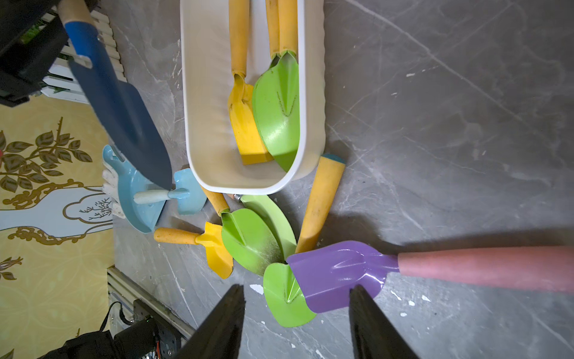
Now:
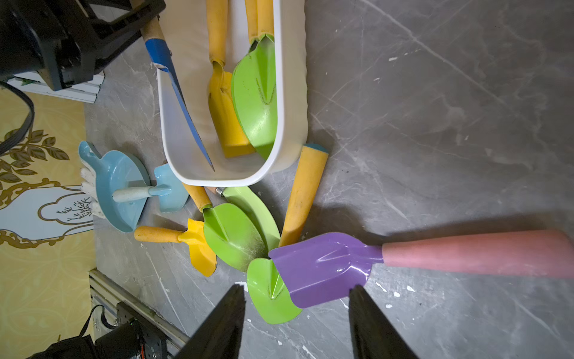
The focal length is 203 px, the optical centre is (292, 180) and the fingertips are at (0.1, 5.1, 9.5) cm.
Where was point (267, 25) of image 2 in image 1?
[289, 42]
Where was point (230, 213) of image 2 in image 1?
[248, 218]
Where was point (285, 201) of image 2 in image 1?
[302, 208]
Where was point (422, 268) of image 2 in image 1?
[438, 278]
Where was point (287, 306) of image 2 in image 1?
[302, 310]
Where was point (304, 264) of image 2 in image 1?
[319, 270]
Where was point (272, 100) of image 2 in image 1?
[292, 113]
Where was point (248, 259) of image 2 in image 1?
[264, 263]
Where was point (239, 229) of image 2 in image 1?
[257, 234]
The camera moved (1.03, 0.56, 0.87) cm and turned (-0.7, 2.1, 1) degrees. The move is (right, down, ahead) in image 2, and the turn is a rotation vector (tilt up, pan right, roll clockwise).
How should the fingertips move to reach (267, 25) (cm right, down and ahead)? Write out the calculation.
In image 1: (289, 42)
Lens distortion: small
Without the rotation = (289, 42) rotated by (0.7, -2.1, -1) degrees = (279, 38)
Parallax in y = 38 - 25 = 13 px
Pixels from centre = 38 - 180 = -142 px
Depth = (focal length · move down - pixels from centre · move ahead) / parallax = (203 · 0.56 - (-142) · 0.87) / 13 = (113.68 - (-123.54)) / 13 = 237.22 / 13 = 18.2 cm
Right of the camera ≈ -2.3 cm
Down from the camera ≈ -13.0 cm
From the fingertips = (right, down, depth) - fingertips = (-2.3, -13.0, 18.2) - (0.1, 5.1, 9.5) = (-2.4, -18.1, 8.7) cm
Would closing now pinch that exact spot? no
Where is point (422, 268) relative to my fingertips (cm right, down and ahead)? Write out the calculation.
In image 1: (438, 278)
Lens distortion: small
Without the rotation = (438, 278) rotated by (0.7, -2.1, -1) degrees = (428, 270)
Parallax in x = 428 - 422 = 6 px, too small to triangulate
Estimated depth ≈ 15.5 cm
Right of the camera ≈ 10.0 cm
Down from the camera ≈ 6.3 cm
From the fingertips = (right, down, depth) - fingertips = (10.0, 6.3, 15.5) - (0.1, 5.1, 9.5) = (9.9, 1.2, 6.0) cm
Would closing now pinch that exact spot? no
